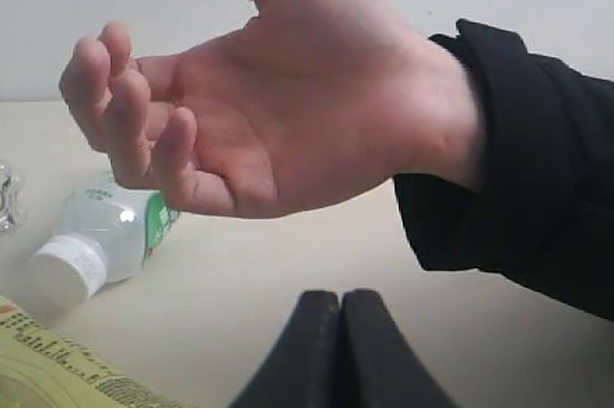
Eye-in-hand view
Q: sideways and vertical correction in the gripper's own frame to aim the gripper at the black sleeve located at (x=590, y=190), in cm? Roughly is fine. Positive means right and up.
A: [10, -3]
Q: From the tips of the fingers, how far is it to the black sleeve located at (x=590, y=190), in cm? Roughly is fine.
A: 17
